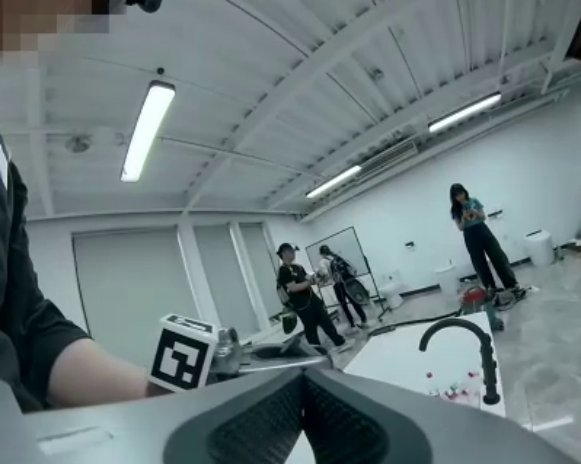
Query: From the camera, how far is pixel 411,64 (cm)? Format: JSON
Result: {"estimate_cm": 204.8}
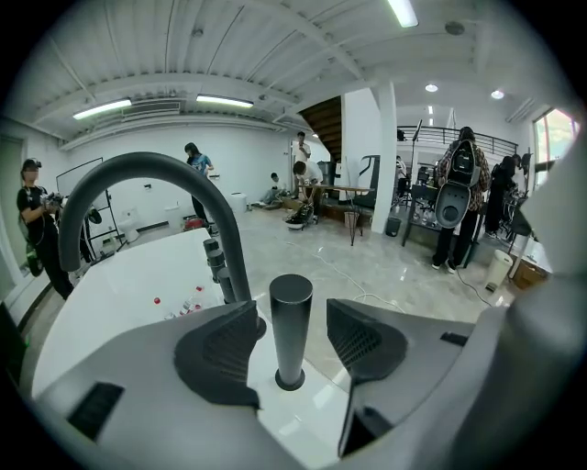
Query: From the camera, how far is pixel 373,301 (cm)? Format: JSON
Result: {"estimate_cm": 94.5}
